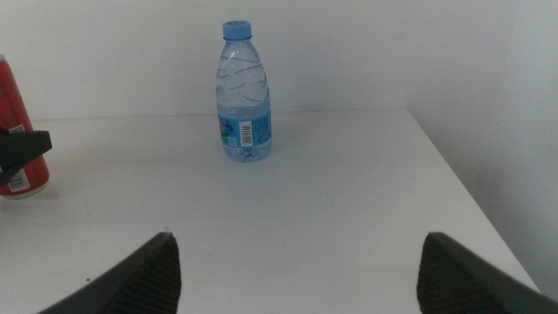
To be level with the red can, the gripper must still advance 11.8 inches.
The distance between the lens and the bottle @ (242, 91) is 18.2 inches.
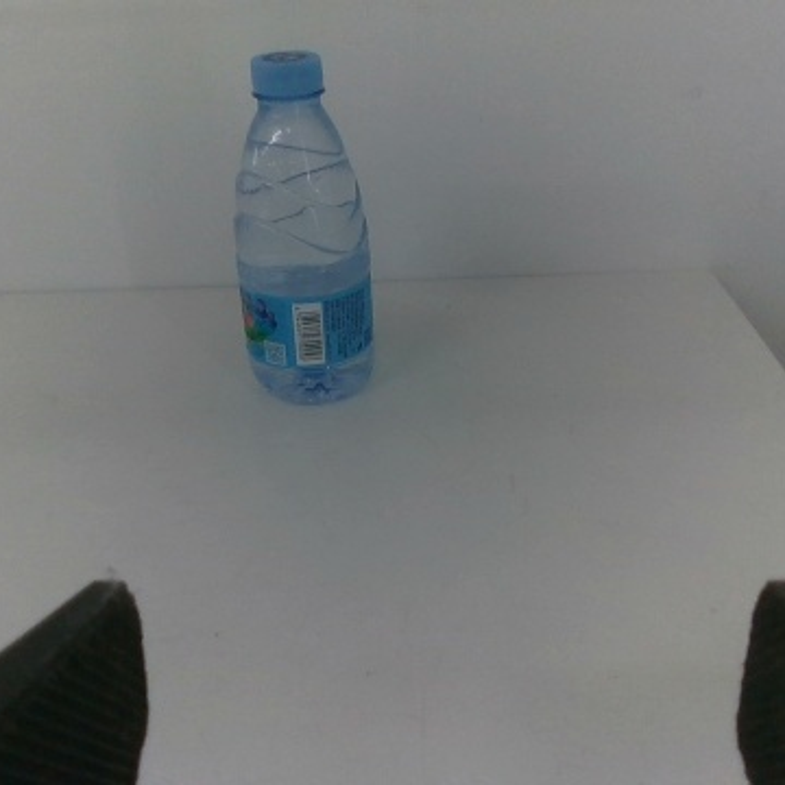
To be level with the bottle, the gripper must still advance 14.1 inches.
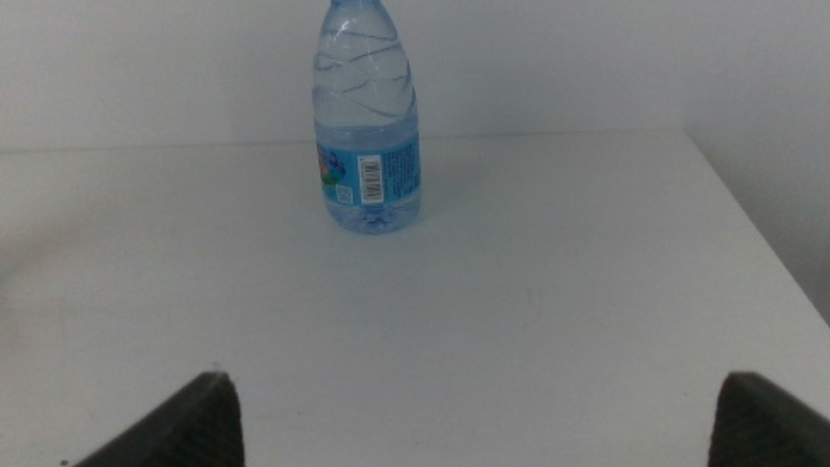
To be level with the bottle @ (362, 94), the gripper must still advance 14.2 inches.
